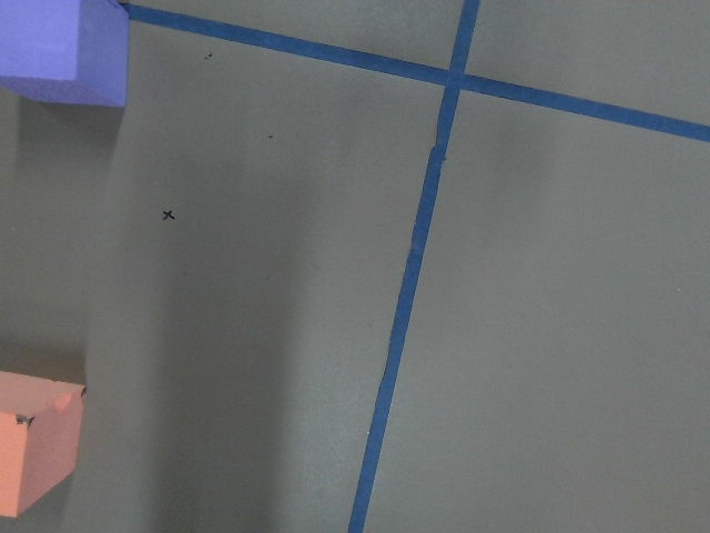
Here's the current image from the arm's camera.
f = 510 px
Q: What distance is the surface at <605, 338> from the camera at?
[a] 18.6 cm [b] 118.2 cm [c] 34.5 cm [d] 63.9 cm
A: c
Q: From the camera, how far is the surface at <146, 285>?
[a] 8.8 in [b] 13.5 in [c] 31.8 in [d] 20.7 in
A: b
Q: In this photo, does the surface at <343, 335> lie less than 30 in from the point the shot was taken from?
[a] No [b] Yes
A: b
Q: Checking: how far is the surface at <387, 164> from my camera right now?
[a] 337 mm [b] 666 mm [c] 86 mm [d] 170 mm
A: a
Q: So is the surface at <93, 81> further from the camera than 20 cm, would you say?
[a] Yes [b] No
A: a
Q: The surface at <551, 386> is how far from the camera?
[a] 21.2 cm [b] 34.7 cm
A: b
